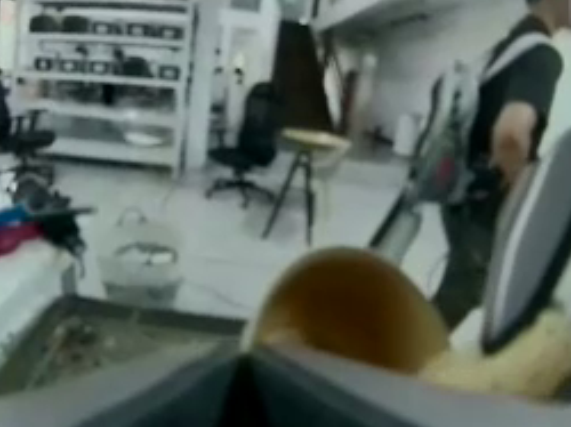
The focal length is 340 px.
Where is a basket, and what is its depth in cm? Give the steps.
Position in the image: (140, 270)
Edges: (99, 256), (179, 256)
Apparent size = 179 - 99 = 80 px
Real size ~ 32.4 cm
Depth = focal length * real size / apparent size = 340 * 32.4 / 80 = 137.7 cm
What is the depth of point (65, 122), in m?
3.683
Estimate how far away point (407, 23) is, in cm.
460.5
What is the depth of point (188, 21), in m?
3.444
